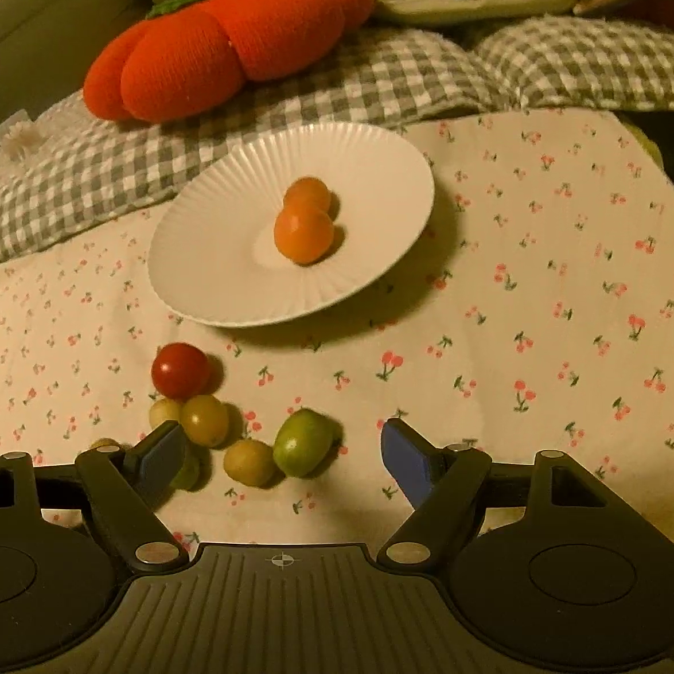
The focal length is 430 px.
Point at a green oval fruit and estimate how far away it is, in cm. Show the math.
Location: (302, 443)
Opposite edges: (282, 471), (325, 415)
Span in pixels = √((325 − 282)² + (471 − 415)²) = 71 px
Actual span ≈ 3.6 cm
Distance from the camera = focal length × actual span / span in pixels = 430 × 3.6 / 71 = 21.8 cm
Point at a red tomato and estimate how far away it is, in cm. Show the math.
Location: (180, 370)
Opposite edges: (154, 359), (208, 386)
Span in pixels = √((208 − 154)² + (386 − 359)²) = 60 px
Actual span ≈ 3.8 cm
Distance from the camera = focal length × actual span / span in pixels = 430 × 3.8 / 60 = 27.2 cm
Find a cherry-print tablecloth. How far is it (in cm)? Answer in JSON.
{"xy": [542, 330], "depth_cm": 21.2}
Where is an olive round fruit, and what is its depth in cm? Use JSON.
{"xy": [205, 420], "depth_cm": 23.5}
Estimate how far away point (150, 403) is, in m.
0.280
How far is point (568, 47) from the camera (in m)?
0.296
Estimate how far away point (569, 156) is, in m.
0.269
